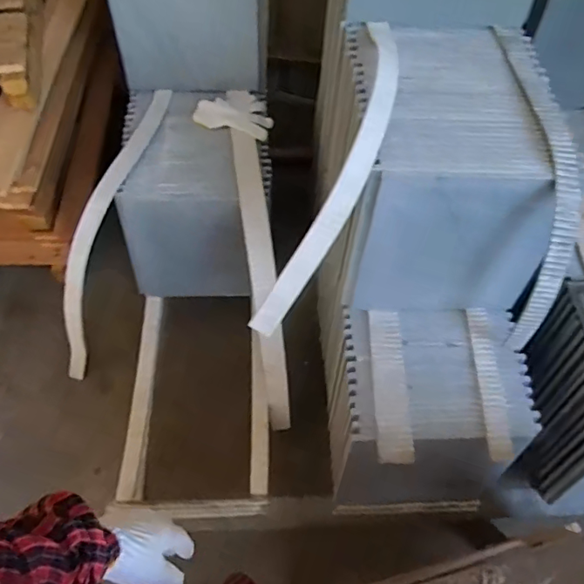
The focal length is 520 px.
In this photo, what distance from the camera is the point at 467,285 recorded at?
0.92 meters

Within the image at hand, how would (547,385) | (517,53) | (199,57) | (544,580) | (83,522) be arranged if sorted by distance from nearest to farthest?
(83,522) < (544,580) < (517,53) < (547,385) < (199,57)

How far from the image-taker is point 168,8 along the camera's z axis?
108.9 cm

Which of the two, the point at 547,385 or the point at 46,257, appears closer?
the point at 547,385

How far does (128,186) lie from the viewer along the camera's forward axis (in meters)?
1.06

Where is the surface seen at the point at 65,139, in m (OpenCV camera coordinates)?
(-0.530, -0.358, 1.218)

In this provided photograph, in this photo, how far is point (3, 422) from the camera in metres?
1.26

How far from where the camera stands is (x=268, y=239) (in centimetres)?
105.5

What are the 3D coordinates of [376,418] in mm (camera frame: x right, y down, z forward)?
(138, 208, 854)

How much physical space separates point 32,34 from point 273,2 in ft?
2.36

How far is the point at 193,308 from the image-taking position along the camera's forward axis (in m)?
1.29

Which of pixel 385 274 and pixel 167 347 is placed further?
pixel 167 347

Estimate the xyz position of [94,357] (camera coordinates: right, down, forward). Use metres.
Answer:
(-0.501, 0.167, 1.319)

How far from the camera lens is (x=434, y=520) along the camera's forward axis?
116.2cm

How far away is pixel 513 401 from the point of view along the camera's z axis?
873mm

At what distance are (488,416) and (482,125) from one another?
464 millimetres

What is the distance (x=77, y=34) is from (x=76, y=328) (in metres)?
0.71

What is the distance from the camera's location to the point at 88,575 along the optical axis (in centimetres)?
42.1

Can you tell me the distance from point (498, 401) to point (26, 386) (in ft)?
3.60

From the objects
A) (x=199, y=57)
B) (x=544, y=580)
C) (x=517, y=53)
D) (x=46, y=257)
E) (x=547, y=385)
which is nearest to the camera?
(x=544, y=580)

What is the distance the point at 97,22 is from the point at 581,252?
1.33 m

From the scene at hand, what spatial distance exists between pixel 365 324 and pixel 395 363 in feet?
0.28

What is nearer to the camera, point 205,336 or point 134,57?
point 134,57
